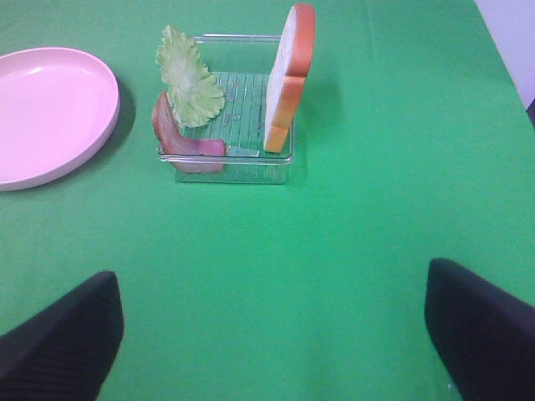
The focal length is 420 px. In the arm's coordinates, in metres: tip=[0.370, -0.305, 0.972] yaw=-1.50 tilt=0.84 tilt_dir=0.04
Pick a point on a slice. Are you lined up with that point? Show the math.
Slice: at (288, 74)
Where the gripper would land if it went straight down: (248, 364)
Offset right in the image ≈ 0.027 m
Offset up in the image ≈ 0.217 m
Image right, in the arm's axes = (cos(yaw), sin(yaw)) = (cos(-1.50), sin(-1.50)) = (0.071, -0.997)
Image up, in the arm's axes = (-sin(yaw), cos(yaw)) = (0.997, 0.071)
Move = offset right · image right + offset up · image up = 0.027 · (0.071, -0.997) + 0.217 · (0.997, 0.071) = (0.218, -0.012) m
New position = tip + move = (0.370, -0.305) + (0.218, -0.012) = (0.588, -0.317) m
Distance to move = √(0.218² + (-0.012)²) = 0.218 m
Lined up (within 0.02 m)? 0.218 ≥ 0.02, so no
